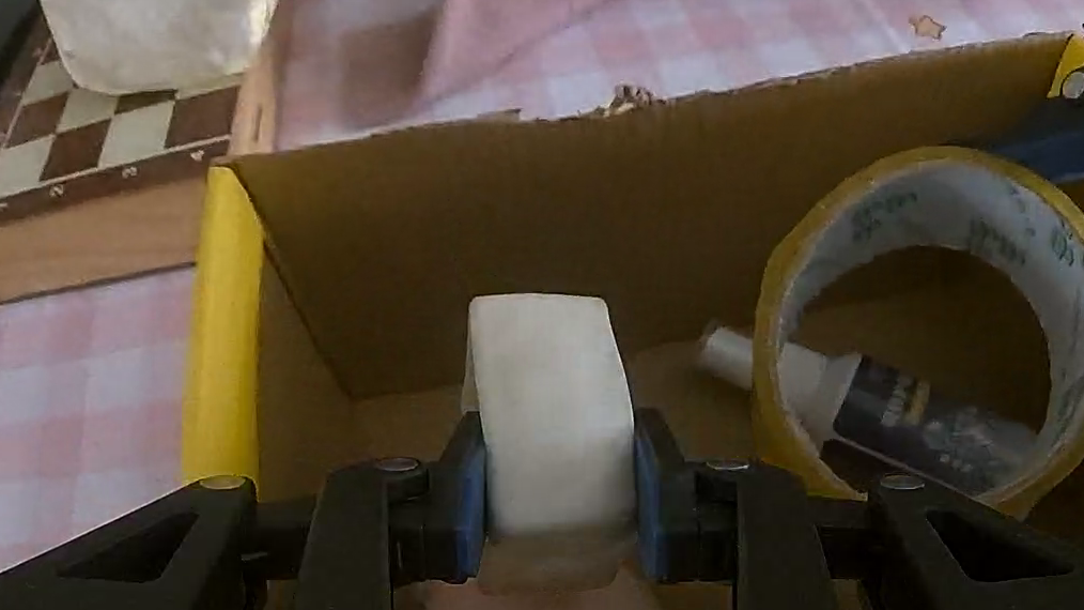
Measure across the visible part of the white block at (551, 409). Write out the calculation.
True size ≈ 5.5 cm
Opposite edges: (547, 294), (558, 591)
Apparent size = sqrt((558 - 547)^2 + (591 - 294)^2) = 297 px
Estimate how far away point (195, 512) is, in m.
0.084
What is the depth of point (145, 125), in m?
0.289
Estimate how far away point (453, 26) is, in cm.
34.1
